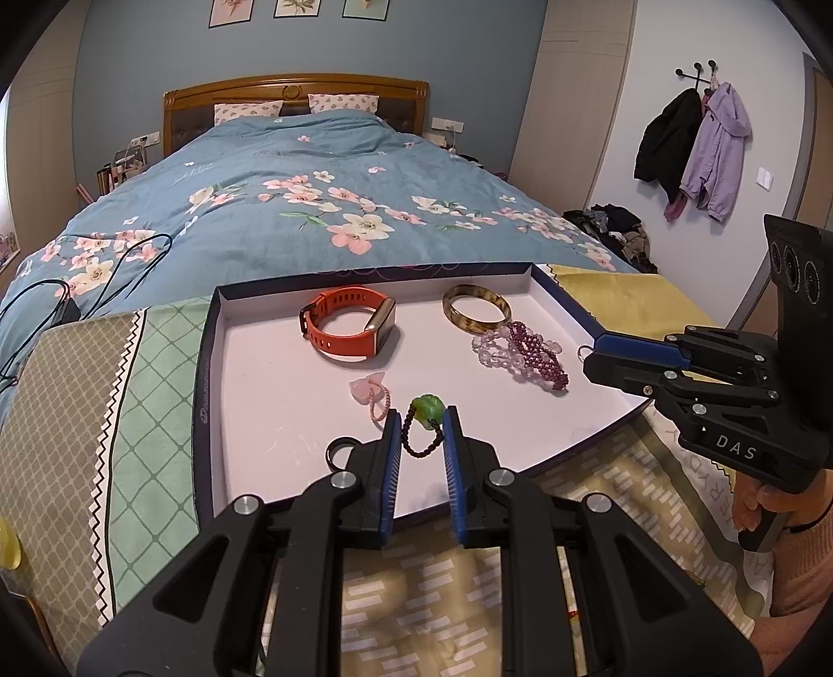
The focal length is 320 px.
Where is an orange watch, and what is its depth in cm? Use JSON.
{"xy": [365, 344], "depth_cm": 20.6}
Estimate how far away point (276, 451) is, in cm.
15.3
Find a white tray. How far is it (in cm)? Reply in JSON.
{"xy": [279, 398], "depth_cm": 17.9}
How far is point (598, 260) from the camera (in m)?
0.703
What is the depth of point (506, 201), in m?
0.972
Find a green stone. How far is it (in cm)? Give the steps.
Location: (429, 408)
Endpoints: (414, 417), (444, 405)
Apparent size = √((444 - 414)² + (417 - 405)²) = 32 px
True size ≈ 1.3 cm
Depth = focal length × true size / apparent size = 320 × 1.3 / 32 = 13.0 cm
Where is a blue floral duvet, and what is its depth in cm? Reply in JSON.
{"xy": [389, 191], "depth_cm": 83.0}
